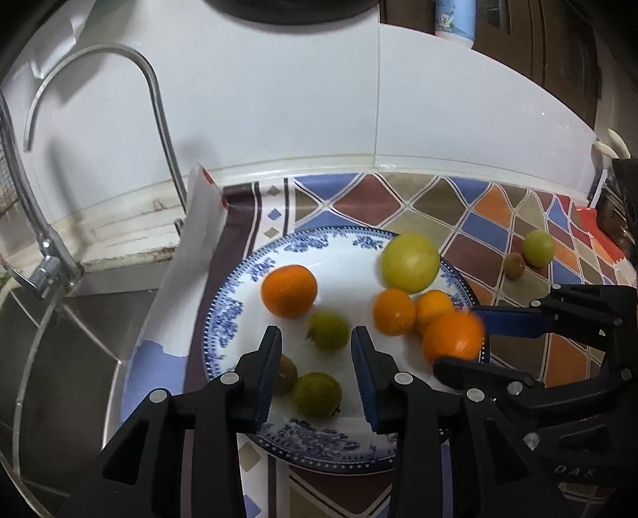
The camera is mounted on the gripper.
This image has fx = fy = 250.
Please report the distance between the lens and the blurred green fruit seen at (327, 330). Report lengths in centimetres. 15.5 centimetres
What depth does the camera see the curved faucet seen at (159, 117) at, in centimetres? 14.8 centimetres
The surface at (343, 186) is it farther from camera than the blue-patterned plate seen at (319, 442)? Yep
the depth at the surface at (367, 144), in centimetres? 28.5 centimetres
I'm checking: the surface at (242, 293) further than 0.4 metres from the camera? Nope
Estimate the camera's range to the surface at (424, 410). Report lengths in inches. 2.4 inches
